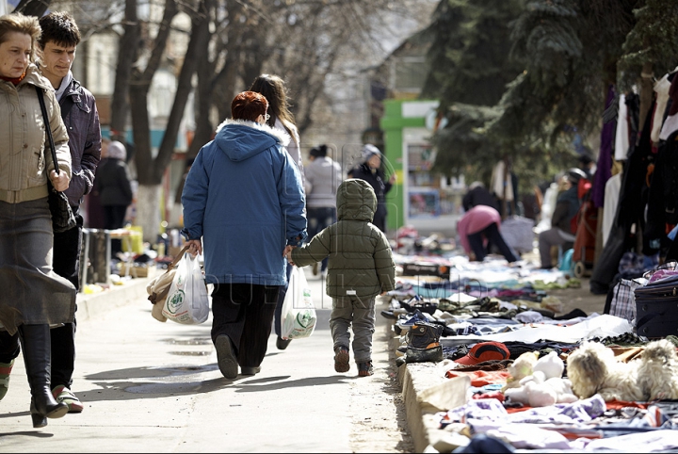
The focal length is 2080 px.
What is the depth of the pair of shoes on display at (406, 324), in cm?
1679.7
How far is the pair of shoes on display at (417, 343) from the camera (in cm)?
1403.9
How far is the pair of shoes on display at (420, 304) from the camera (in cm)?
1906.2
